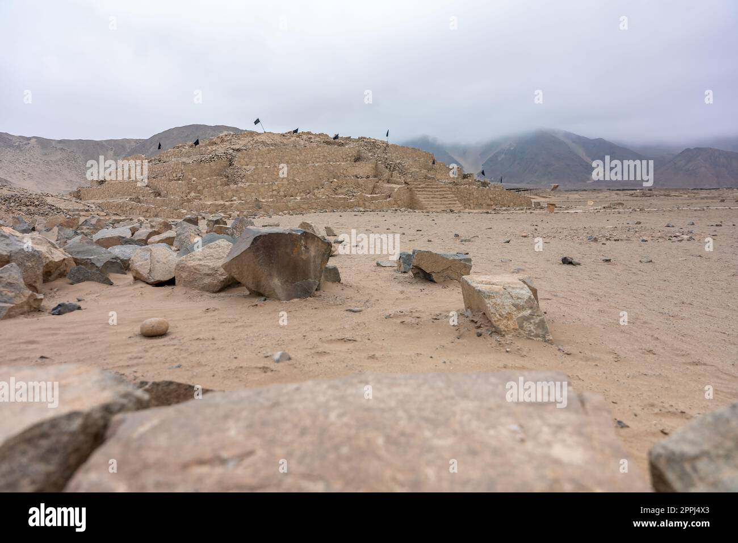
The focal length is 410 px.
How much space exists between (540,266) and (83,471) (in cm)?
657

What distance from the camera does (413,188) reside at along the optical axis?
19.6 metres

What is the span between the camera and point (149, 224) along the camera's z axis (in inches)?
423

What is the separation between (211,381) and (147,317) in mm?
1763

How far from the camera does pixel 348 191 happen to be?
2039 cm

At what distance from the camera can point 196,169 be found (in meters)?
22.3

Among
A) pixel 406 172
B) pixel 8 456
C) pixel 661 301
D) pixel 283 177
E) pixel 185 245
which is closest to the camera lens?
pixel 8 456

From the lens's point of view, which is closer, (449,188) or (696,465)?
(696,465)

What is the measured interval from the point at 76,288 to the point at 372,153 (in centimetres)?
2276

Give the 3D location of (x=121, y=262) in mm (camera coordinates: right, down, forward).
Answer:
(-3604, -137, 5965)

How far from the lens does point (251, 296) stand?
15.0ft

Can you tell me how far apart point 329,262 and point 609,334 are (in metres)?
4.13

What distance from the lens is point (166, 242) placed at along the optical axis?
7379 millimetres

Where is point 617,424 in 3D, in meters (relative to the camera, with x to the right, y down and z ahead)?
(1.39, 0.85, 2.29)

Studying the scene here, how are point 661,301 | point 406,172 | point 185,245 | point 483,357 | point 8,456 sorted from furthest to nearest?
point 406,172 → point 185,245 → point 661,301 → point 483,357 → point 8,456

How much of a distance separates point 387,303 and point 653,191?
39204mm

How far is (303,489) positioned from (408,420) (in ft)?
1.32

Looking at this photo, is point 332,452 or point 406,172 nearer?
point 332,452

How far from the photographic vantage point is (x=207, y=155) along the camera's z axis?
23.7 meters

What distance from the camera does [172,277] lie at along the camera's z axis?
5219 millimetres

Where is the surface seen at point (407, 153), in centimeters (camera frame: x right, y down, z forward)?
(259, -787, 2720)

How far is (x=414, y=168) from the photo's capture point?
24719mm

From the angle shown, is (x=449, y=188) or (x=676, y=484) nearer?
(x=676, y=484)
